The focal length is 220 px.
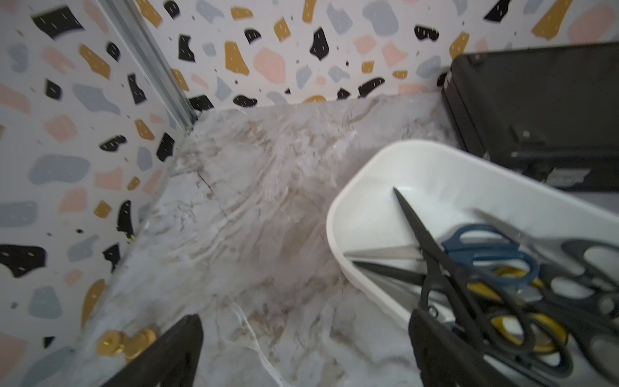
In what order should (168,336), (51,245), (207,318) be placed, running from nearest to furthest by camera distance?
1. (168,336)
2. (207,318)
3. (51,245)

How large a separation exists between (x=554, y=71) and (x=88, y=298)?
0.63 m

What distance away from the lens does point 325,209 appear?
269 millimetres

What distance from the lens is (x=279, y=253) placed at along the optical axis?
246mm

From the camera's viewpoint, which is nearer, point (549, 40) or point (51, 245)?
point (51, 245)

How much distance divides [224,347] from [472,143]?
1.126 ft

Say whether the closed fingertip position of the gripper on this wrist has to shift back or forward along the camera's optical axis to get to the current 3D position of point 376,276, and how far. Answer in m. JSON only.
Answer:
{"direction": "forward", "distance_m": 0.123}

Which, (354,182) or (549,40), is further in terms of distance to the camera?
(549,40)

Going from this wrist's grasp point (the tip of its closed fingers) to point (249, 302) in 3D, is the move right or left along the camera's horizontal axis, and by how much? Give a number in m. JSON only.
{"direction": "left", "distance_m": 0.059}

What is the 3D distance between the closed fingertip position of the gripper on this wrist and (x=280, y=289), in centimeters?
13.8

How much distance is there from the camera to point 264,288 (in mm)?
227

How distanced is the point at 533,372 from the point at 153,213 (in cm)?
42.5

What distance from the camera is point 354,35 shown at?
13.19 inches

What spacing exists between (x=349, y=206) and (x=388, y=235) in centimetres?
5.9

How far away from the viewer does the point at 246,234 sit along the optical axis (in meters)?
0.26

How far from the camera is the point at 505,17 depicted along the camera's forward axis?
31.4 centimetres

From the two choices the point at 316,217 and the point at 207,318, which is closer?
the point at 207,318

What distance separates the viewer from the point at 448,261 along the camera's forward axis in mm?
204

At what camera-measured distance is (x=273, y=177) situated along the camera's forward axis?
31.0cm

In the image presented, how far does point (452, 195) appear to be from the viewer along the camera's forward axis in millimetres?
246

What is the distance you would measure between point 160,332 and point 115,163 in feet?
0.77

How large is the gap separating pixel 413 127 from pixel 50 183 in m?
0.47

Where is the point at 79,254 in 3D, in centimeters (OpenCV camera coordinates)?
(-27.9, 6.4, 26.5)

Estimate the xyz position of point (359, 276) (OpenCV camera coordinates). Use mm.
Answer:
(42, 57, 169)

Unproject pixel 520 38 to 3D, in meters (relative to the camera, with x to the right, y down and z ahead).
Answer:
(0.333, -0.232, 0.336)

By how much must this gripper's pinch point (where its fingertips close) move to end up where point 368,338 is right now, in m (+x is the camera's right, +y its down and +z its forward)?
(0.055, 0.066, 0.097)

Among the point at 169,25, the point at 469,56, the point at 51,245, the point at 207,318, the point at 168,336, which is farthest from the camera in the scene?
the point at 169,25
